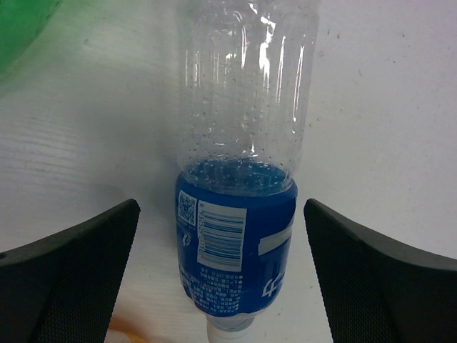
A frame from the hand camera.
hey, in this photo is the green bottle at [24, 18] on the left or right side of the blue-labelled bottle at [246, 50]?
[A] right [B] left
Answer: B
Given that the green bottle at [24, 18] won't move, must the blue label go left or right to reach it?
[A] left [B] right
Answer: A
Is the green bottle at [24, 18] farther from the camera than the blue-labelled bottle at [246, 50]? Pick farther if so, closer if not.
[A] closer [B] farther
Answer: A
